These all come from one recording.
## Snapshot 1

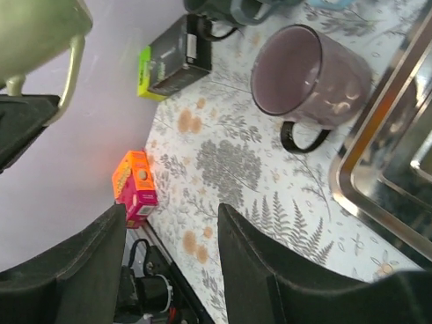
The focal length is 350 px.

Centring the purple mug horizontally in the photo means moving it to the left.
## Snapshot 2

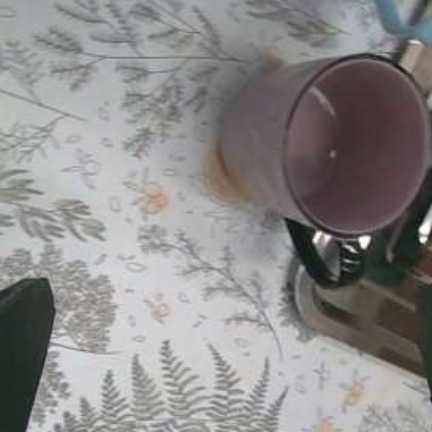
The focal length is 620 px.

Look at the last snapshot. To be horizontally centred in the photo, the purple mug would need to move left.
